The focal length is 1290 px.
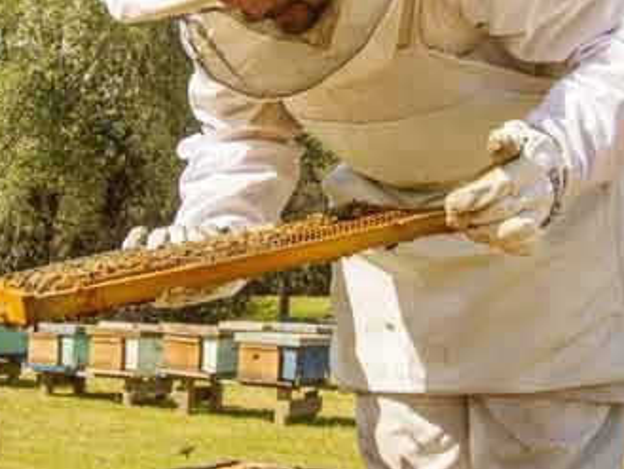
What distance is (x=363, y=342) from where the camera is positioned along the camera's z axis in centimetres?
231

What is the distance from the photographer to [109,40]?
1461 centimetres

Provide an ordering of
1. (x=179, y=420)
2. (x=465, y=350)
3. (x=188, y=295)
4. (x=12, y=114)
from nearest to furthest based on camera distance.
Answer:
1. (x=188, y=295)
2. (x=465, y=350)
3. (x=179, y=420)
4. (x=12, y=114)

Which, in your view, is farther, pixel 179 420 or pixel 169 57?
pixel 169 57

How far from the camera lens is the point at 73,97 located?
14940 millimetres

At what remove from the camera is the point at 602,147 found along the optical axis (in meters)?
1.84

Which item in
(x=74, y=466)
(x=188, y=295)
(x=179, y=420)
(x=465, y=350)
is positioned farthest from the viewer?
(x=179, y=420)

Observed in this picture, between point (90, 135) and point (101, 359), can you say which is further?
point (90, 135)

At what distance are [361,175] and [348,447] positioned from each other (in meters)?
6.51

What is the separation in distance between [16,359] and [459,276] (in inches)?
399

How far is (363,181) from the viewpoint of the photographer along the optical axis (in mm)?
2297

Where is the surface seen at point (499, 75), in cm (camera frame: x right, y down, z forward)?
(30, -25, 206)

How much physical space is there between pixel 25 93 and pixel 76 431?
6800 mm

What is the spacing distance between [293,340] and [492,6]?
765cm

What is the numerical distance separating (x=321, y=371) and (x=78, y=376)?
2.62m

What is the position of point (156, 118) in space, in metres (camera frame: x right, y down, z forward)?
(-1.80, -1.34, 14.78)

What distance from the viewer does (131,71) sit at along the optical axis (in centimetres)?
1471

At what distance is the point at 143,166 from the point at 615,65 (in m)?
13.8

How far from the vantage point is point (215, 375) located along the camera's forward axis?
32.5 feet

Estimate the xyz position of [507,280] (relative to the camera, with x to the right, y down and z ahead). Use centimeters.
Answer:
(31, 7, 211)

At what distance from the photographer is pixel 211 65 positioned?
2.05m

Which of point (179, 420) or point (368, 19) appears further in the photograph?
point (179, 420)

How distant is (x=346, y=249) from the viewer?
165 centimetres
